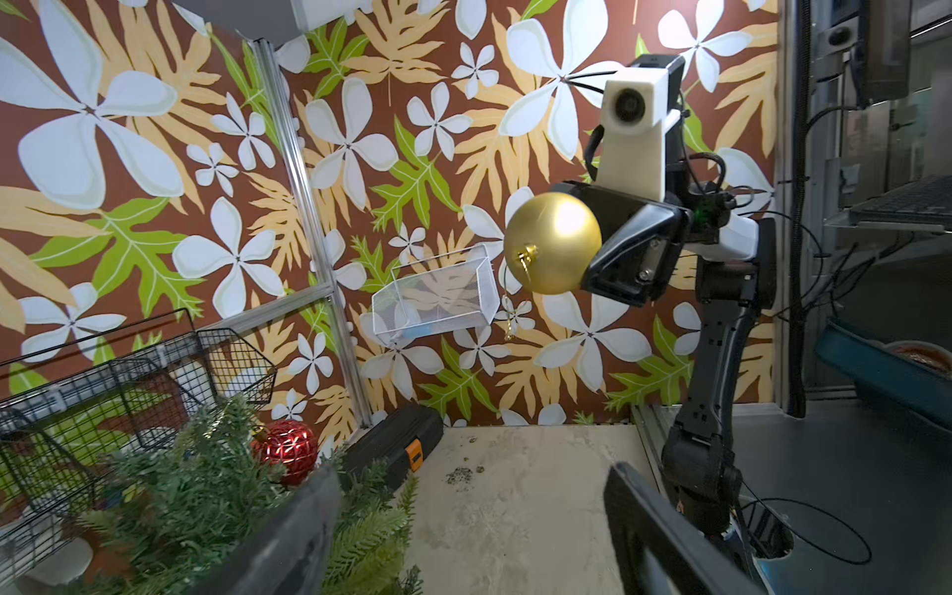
Between the gold ornament at (553,234) and the red faceted ornament at (289,445), the one closer to the camera is the gold ornament.
The gold ornament at (553,234) measures 5.1 cm across.
